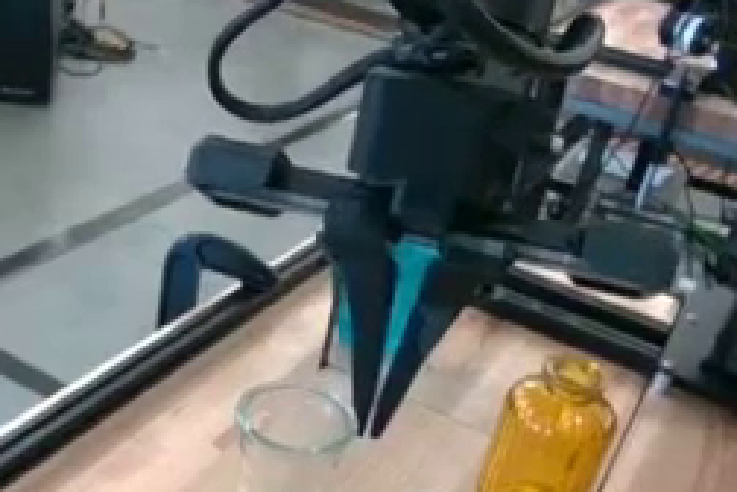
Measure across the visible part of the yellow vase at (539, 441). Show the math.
Actual span ≈ 5.9 cm
Edge pixels: (499, 428), (602, 463)
Apparent span = √((602 − 499)² + (463 − 428)²) = 109 px
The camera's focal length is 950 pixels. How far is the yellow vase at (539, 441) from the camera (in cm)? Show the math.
Depth = focal length × actual span ÷ apparent span = 950 × 5.9 ÷ 109 = 51.4 cm
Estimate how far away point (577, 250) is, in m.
0.340
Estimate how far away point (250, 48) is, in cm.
468.8
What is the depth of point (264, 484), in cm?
35.2
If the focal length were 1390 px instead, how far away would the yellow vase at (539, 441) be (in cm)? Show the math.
Depth = focal length × actual span ÷ apparent span = 1390 × 5.9 ÷ 109 = 75.2 cm
